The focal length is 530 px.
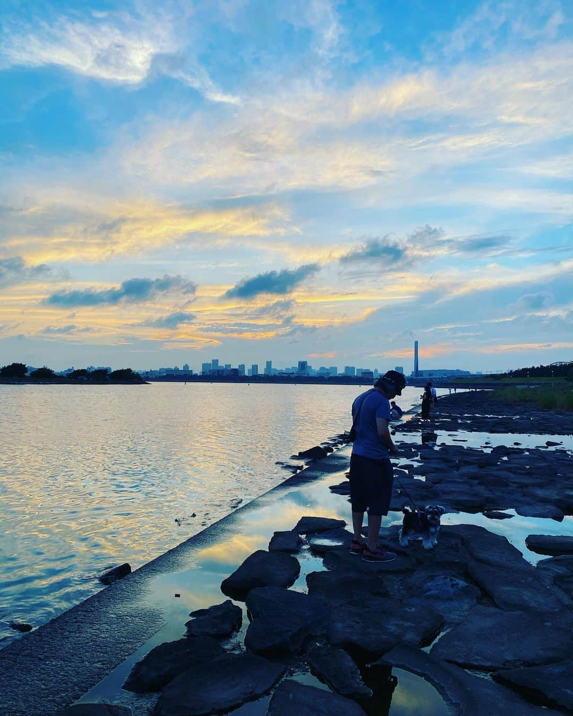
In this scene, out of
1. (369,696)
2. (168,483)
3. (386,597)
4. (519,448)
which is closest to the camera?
(369,696)

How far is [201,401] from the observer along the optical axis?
68.3 metres

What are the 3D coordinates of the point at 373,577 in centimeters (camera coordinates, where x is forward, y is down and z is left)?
(605, 249, -98)

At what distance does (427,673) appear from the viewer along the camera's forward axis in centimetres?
404

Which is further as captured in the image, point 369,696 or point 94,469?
point 94,469

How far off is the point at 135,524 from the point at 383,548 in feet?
16.8

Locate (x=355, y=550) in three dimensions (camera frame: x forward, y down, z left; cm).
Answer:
(701, 253, -90)

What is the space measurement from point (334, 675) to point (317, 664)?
0.77 feet

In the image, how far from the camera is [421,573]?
6270mm

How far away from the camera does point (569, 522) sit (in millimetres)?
8820

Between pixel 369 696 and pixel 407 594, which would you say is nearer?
pixel 369 696

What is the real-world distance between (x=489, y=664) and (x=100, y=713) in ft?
9.55

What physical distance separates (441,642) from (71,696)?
9.70ft

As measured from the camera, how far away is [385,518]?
29.9 feet

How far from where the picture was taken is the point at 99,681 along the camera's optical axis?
4.04 metres

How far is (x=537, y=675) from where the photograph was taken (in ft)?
12.8

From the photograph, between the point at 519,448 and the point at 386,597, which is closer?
the point at 386,597

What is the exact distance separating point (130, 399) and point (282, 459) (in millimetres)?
56179

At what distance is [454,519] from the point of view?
8961mm

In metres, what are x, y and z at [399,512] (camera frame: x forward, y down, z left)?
(9.59, 2.78, -2.03)

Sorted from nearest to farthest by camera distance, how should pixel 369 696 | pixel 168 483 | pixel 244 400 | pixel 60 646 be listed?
pixel 369 696 < pixel 60 646 < pixel 168 483 < pixel 244 400

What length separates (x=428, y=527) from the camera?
7.19 m

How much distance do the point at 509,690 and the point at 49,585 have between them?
575 centimetres
